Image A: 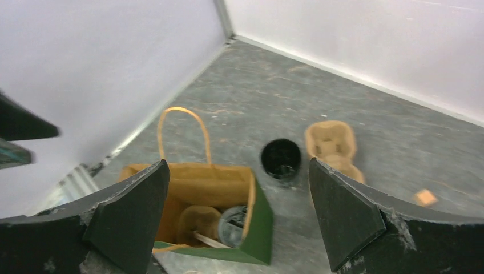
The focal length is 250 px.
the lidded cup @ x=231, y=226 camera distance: 46.0 centimetres
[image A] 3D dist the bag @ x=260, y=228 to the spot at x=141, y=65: 64.8 centimetres
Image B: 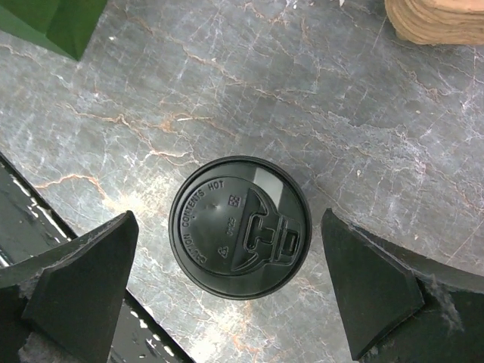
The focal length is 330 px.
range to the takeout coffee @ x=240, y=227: 19.6 centimetres
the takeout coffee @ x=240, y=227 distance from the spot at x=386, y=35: 23.0 centimetres
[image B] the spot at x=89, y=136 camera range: 31.3 centimetres
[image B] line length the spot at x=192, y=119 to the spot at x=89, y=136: 10.3 centimetres
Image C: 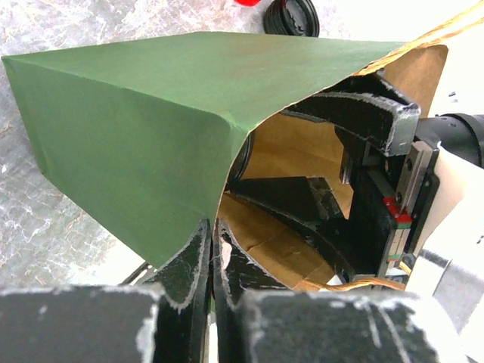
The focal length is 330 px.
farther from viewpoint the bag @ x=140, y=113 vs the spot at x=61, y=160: the spot at x=61, y=160
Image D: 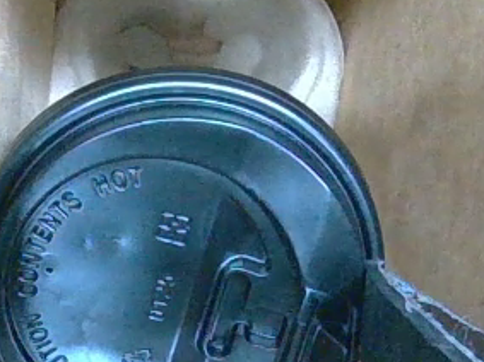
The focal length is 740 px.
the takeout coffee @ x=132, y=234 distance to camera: 14.4 centimetres
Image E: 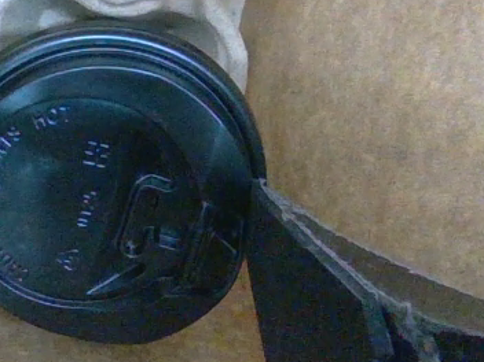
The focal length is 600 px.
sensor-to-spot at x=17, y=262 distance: 14.3 centimetres
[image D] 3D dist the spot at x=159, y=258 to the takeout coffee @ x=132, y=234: 0.7 centimetres
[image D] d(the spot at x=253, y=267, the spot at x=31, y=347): 4.5 centimetres
